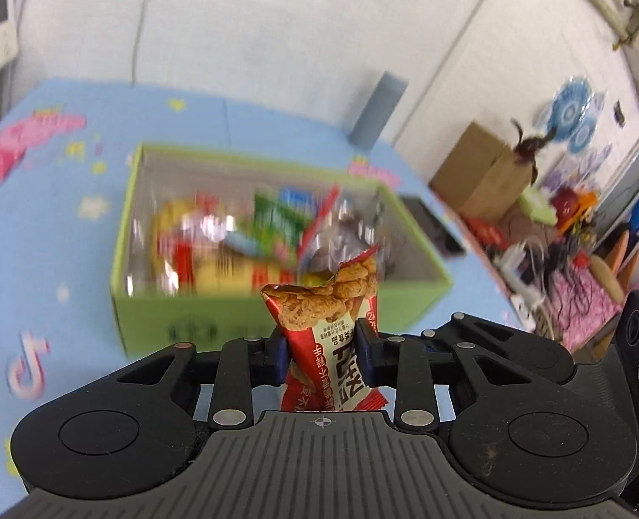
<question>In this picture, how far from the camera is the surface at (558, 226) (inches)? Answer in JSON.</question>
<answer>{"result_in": 50.9}</answer>
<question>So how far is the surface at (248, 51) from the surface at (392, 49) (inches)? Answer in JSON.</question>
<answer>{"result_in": 12.6}</answer>
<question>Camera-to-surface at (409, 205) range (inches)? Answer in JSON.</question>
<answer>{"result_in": 22.1}</answer>
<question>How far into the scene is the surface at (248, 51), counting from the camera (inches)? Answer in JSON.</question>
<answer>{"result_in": 20.6}</answer>
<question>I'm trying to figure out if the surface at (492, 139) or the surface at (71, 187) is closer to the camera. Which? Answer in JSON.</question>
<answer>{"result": "surface at (71, 187)"}</answer>
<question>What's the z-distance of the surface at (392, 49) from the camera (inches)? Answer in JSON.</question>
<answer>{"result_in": 23.3}</answer>
